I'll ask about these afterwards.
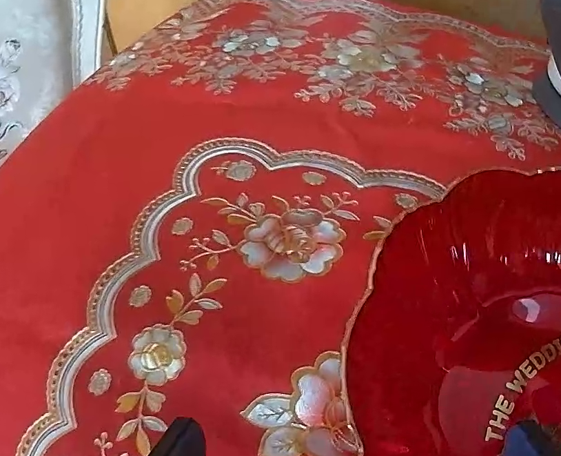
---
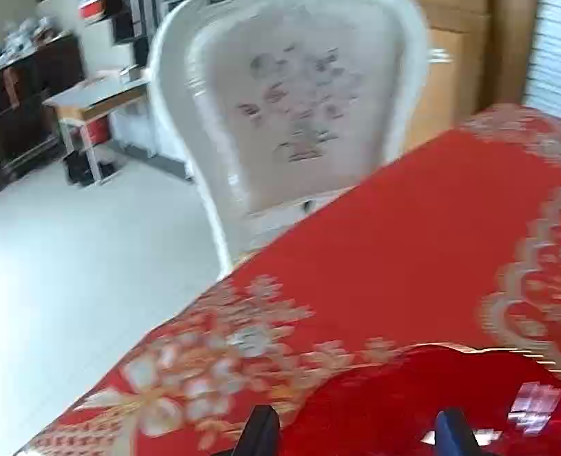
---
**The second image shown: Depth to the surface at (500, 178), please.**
about 42.1 cm

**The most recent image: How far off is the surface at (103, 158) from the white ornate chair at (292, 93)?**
about 211.1 cm

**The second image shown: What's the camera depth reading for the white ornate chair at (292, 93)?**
about 69.8 cm

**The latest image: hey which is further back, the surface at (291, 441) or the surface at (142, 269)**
the surface at (142, 269)

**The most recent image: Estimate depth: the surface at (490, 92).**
about 100.9 cm

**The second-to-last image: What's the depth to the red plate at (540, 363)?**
about 15.0 cm

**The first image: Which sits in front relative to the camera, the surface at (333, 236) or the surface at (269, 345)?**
the surface at (269, 345)

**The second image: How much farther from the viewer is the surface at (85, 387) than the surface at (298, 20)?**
about 48.0 cm

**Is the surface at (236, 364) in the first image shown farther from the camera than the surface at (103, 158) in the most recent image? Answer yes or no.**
no

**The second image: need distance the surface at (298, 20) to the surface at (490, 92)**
about 63.5 cm

